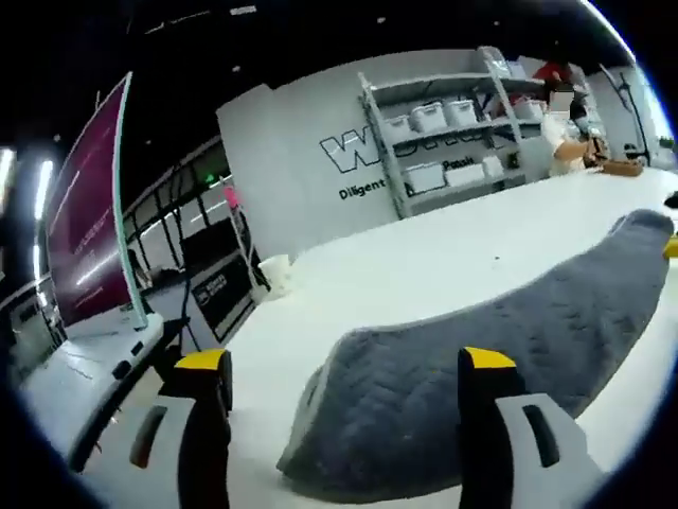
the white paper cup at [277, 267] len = 8.7 centimeters
